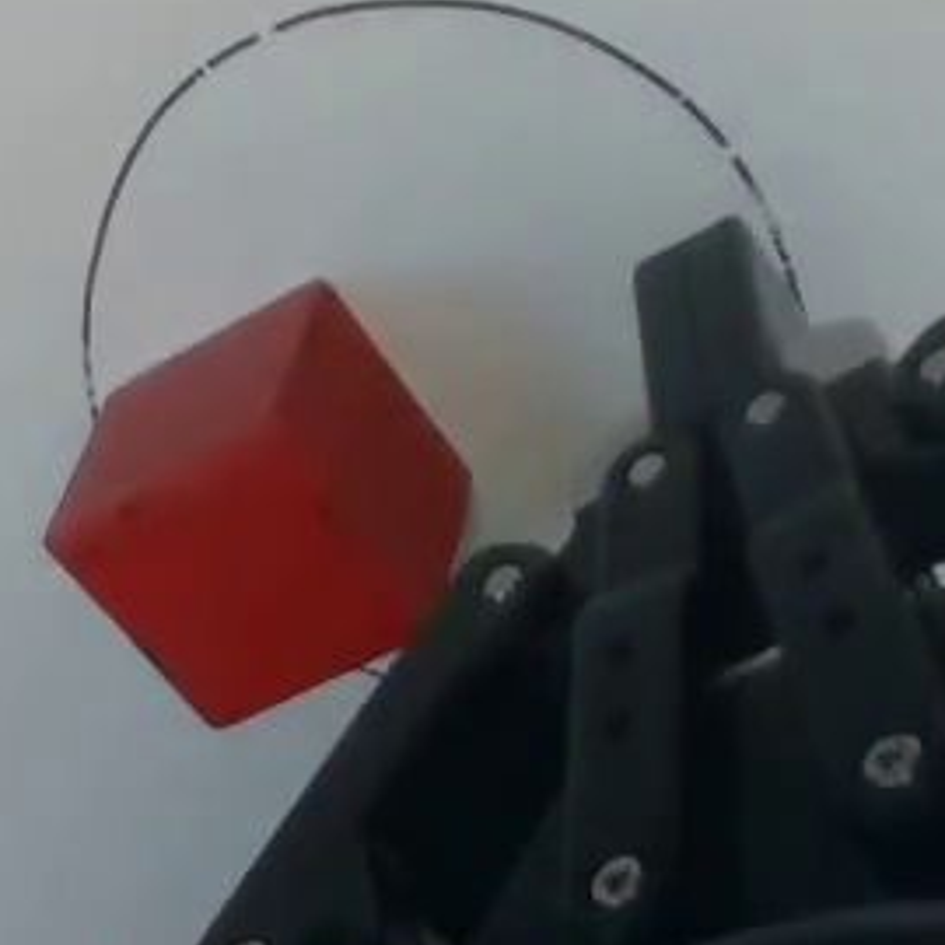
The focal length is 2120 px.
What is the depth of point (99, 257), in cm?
37.7
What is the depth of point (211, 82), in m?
0.355
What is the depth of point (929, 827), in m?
0.135
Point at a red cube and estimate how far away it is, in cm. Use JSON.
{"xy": [257, 512], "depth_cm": 34.6}
